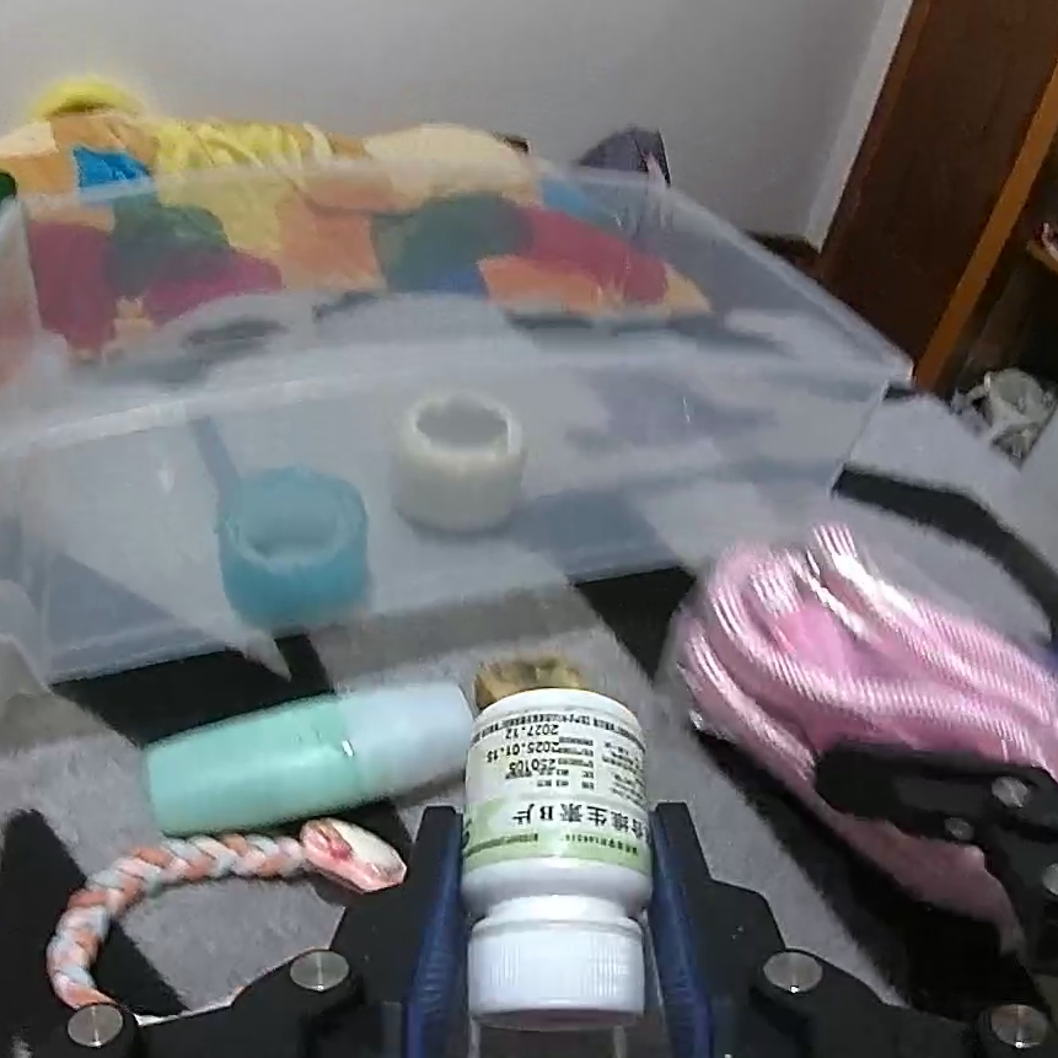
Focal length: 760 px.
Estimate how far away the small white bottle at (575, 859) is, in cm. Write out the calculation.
Actual size ≈ 2.7 cm
Endpoints: (463, 859), (650, 859)
Apparent size = 650 − 463 = 187 px
Distance = focal length × actual size / apparent size = 760 × 2.7 / 187 = 11.0 cm
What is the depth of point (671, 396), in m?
0.167
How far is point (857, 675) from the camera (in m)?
0.161
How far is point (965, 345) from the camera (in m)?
1.289
